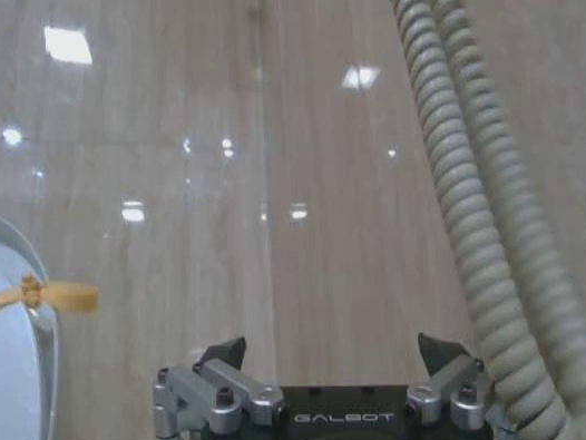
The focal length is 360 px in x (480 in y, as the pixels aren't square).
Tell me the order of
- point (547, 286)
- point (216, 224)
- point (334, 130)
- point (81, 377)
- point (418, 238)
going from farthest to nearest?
1. point (216, 224)
2. point (81, 377)
3. point (334, 130)
4. point (418, 238)
5. point (547, 286)

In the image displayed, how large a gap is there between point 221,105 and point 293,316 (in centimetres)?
47.9

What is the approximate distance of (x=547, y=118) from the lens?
0.144 meters

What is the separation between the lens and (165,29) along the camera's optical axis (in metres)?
0.922

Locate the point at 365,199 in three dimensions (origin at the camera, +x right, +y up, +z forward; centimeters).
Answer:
(6.7, 1.3, 32.2)

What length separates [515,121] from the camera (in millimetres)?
161

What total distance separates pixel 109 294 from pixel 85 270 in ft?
0.200

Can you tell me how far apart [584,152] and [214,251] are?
73.9 cm

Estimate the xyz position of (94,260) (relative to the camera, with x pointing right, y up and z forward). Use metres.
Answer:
(-0.400, -0.062, 0.755)

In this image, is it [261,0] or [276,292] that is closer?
[276,292]

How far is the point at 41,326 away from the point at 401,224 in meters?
0.433

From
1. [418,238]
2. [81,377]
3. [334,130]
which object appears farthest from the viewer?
[81,377]

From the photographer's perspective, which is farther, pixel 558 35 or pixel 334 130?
pixel 334 130

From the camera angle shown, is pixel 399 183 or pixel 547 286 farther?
pixel 399 183

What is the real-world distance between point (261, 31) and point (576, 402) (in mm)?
941

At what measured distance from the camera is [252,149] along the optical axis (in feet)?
2.905

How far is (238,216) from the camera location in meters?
0.838

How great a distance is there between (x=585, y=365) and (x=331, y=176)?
1.021ft

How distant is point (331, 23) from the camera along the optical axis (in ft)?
1.373

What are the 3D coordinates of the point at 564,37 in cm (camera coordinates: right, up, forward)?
(10.9, 5.5, 13.7)

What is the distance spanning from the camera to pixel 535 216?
0.477ft

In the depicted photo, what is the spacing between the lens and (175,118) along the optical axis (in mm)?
868

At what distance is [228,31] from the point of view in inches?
37.62
